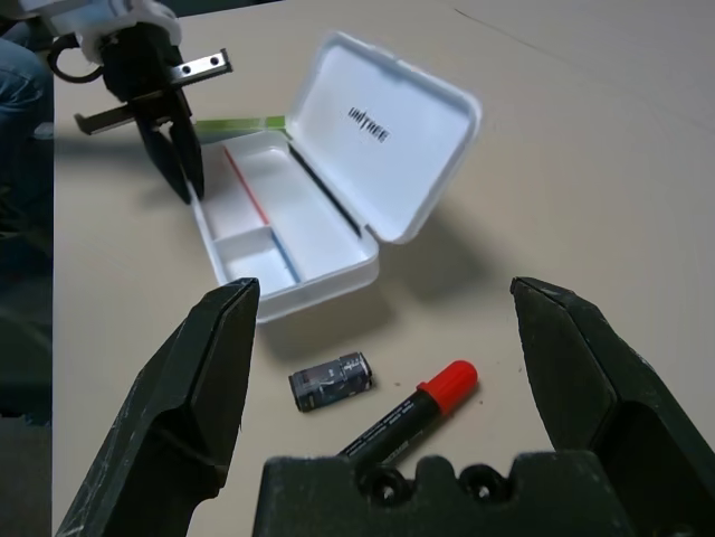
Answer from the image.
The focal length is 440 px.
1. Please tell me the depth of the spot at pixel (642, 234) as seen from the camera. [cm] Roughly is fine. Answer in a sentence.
In camera coordinates, the spot at pixel (642, 234) has a depth of 32 cm.
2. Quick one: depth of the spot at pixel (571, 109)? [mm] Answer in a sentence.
The estimated depth of the spot at pixel (571, 109) from the camera is 464 mm.
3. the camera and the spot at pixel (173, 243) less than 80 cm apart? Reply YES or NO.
YES.
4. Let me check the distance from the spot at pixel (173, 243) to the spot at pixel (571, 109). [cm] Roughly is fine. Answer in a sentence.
A straight line from the spot at pixel (173, 243) to the spot at pixel (571, 109) would be 42 cm long.
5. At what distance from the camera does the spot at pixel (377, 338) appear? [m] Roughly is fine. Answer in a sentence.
The z-distance from the camera to the spot at pixel (377, 338) is 0.26 m.
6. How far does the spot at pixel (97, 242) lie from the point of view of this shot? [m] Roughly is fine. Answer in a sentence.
The spot at pixel (97, 242) appears at a camera distance of 0.33 m.
